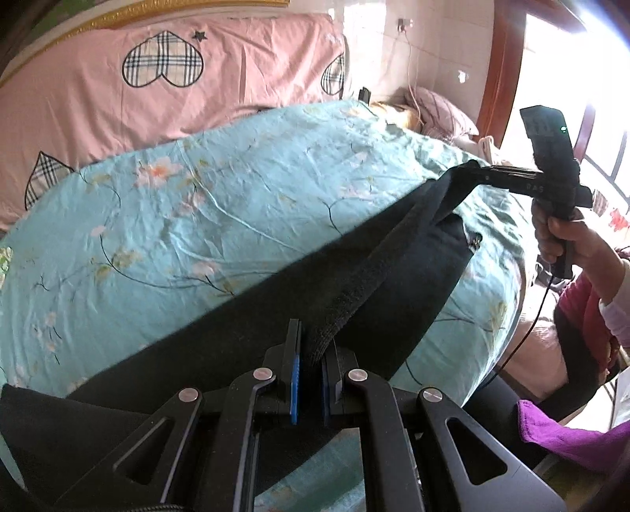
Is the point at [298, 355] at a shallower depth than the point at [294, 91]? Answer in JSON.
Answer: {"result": true}
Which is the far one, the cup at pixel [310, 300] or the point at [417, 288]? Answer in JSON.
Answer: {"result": null}
